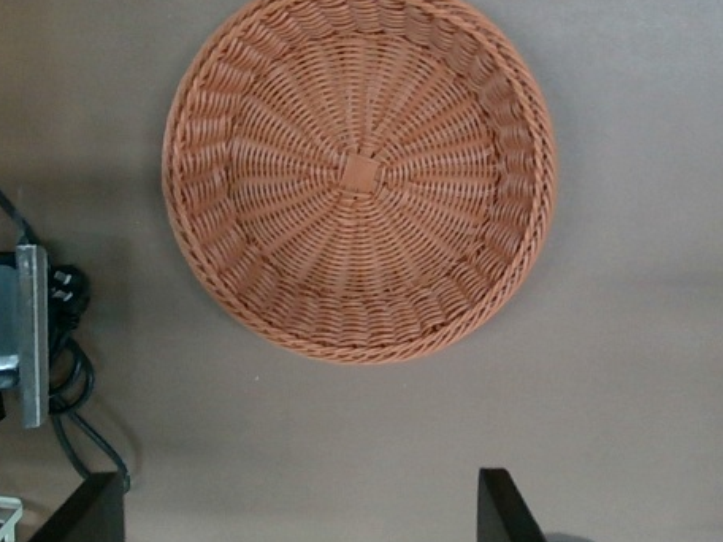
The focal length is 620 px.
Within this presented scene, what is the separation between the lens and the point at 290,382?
0.571 metres

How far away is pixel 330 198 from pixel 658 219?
0.898 feet

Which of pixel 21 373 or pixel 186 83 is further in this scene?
pixel 21 373

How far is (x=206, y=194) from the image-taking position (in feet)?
1.607

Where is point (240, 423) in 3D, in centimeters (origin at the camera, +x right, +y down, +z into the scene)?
(-11.3, 14.3, 58.9)

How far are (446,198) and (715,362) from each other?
0.941 feet

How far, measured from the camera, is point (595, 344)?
1.767 ft

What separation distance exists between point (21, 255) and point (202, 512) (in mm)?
310

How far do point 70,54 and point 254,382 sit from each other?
31.9 centimetres

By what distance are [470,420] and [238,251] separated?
0.261 metres

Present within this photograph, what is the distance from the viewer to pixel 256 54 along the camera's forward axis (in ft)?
1.489

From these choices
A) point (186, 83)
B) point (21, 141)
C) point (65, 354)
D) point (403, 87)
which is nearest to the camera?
point (186, 83)

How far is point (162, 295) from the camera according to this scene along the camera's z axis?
55.4 centimetres

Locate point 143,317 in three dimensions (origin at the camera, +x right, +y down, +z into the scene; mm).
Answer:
(-195, 41, 562)

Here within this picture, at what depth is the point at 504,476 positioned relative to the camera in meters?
0.141

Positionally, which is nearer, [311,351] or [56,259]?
[311,351]

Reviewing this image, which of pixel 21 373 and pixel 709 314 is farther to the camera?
pixel 709 314

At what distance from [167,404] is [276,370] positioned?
11.2 centimetres

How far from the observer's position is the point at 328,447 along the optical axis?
590mm

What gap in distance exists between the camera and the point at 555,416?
1.846 ft

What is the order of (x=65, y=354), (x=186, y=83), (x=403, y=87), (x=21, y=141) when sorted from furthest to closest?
(x=65, y=354), (x=21, y=141), (x=403, y=87), (x=186, y=83)

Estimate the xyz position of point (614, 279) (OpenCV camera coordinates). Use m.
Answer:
(0.217, 0.007, 0.519)

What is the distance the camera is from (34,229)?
544mm
